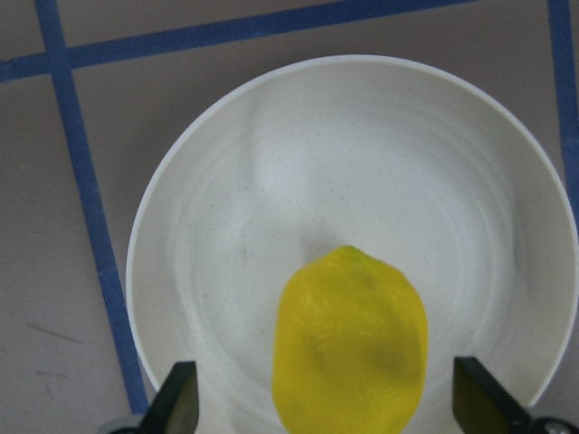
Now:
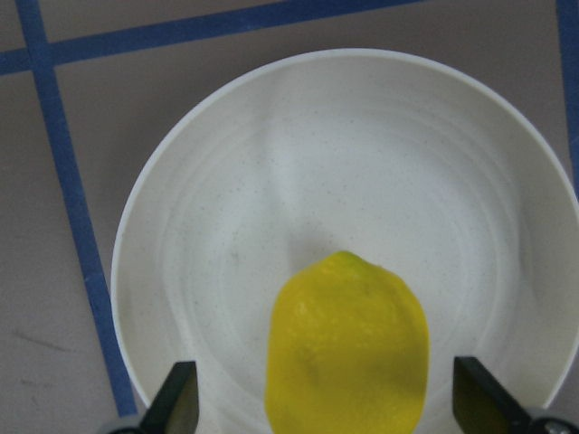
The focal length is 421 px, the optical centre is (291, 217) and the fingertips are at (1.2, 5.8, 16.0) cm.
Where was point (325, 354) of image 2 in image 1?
[330, 341]
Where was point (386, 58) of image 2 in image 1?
[387, 64]
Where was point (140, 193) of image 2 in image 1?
[154, 191]
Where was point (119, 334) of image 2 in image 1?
[134, 325]
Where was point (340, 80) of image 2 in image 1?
[343, 85]
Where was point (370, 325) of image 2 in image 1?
[372, 315]
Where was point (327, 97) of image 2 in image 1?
[331, 100]
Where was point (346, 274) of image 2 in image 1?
[349, 267]
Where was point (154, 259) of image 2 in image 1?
[166, 254]
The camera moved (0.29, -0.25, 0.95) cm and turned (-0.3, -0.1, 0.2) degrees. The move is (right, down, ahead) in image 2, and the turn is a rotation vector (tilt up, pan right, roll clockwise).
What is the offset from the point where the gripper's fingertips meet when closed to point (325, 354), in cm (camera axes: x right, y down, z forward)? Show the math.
Match in image 1: (330, 341)
Lens distortion: small
Without the rotation = (330, 341) rotated by (0.3, 0.1, -0.2) degrees = (331, 338)
Shift in y = 338 - 354 = -16 px
Pixels from centre = 338 - 217 = 121 px
Depth = (focal length * move down - pixels from centre * move ahead) / shift = (421 * (-0.25) - 121 * 0.95) / (-16) = (-105.25 - 114.95) / (-16) = -220.2 / (-16) = 13.8 cm
Right of the camera = (x - centre x) * depth / focal length = (325 - 291) * 13.8 / 421 = 1.1 cm
Down from the camera = (y - centre y) * depth / focal length = (354 - 217) * 13.8 / 421 = 4.5 cm
Offset = (right, down, depth) - fingertips = (1.1, 4.5, 13.8) - (1.2, 5.8, 16.0) = (-0.1, -1.3, -2.2) cm
Between the fingers? maybe
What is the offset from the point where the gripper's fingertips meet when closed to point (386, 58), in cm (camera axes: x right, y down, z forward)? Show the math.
Match in image 1: (387, 64)
Lens distortion: small
Without the rotation = (387, 64) rotated by (0.3, 0.1, -0.2) degrees = (387, 61)
Shift in y = 61 - 58 = 3 px, too small to triangulate
Estimated depth ≈ 16.4 cm
Right of the camera = (x - centre x) * depth / focal length = (386 - 291) * 16.4 / 421 = 3.7 cm
Down from the camera = (y - centre y) * depth / focal length = (58 - 217) * 16.4 / 421 = -6.2 cm
Offset = (right, down, depth) - fingertips = (3.7, -6.2, 16.4) - (1.2, 5.8, 16.0) = (2.5, -12.0, 0.4) cm
Between the fingers? no
